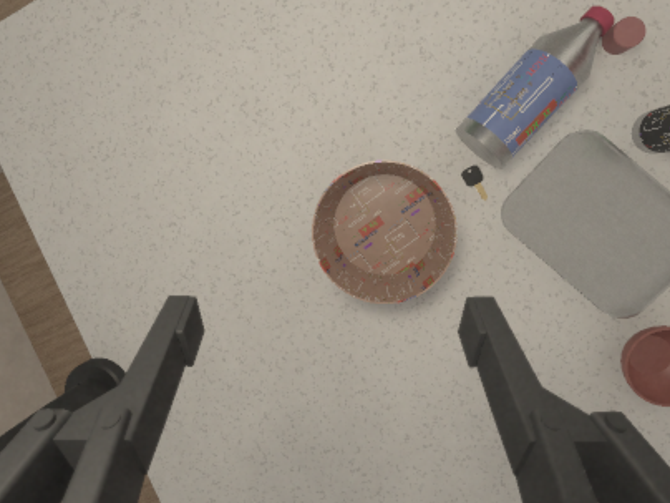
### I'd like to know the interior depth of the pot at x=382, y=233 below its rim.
Around 9.1 centimetres

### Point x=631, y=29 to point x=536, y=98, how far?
Around 13.6 centimetres

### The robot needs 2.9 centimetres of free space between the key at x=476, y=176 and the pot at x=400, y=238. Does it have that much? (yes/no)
Yes

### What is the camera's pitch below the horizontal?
Around 78 degrees

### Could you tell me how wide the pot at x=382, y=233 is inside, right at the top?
Around 14.4 centimetres

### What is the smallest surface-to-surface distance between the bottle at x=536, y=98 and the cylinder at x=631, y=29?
Around 0.7 centimetres

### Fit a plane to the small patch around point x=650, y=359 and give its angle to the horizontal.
Around 0 degrees

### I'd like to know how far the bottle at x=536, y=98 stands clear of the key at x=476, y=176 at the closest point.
Around 0.9 centimetres

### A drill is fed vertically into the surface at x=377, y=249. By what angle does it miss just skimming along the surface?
Around 90 degrees

